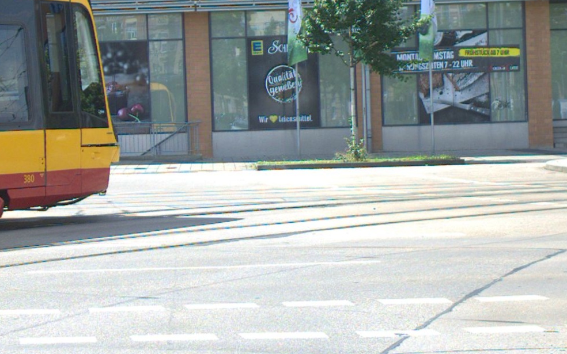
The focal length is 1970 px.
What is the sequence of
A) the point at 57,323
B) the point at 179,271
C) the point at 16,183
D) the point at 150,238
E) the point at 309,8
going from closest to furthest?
the point at 57,323 < the point at 179,271 < the point at 150,238 < the point at 16,183 < the point at 309,8

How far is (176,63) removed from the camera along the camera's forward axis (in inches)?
2457

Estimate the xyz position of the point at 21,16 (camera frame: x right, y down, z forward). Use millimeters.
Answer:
(-3098, -1885, 23214)

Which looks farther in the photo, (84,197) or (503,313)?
(84,197)

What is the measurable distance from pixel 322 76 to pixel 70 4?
38.4 meters

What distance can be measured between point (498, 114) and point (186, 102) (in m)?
9.85

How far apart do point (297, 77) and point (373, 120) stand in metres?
9.02

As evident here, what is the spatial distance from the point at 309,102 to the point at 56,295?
47367mm

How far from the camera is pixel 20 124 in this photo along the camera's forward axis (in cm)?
2308

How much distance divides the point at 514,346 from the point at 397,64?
42.4m

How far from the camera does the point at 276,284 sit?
1570 cm

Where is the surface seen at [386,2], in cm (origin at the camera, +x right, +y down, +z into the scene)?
(277, -469, 5328)

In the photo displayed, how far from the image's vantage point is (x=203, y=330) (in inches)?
507

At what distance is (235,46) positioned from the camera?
2456 inches

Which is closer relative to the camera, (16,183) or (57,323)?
(57,323)

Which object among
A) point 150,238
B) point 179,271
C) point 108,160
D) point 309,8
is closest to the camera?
point 179,271

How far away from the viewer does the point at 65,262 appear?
59.6ft

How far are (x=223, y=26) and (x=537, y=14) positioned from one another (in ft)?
32.3

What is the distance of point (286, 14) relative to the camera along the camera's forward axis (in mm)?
62427

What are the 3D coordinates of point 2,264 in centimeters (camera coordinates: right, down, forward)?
(-258, 80, 1806)

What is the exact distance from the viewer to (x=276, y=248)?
19.6m

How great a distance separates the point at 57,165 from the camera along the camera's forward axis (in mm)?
23793

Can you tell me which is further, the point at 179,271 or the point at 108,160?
the point at 108,160
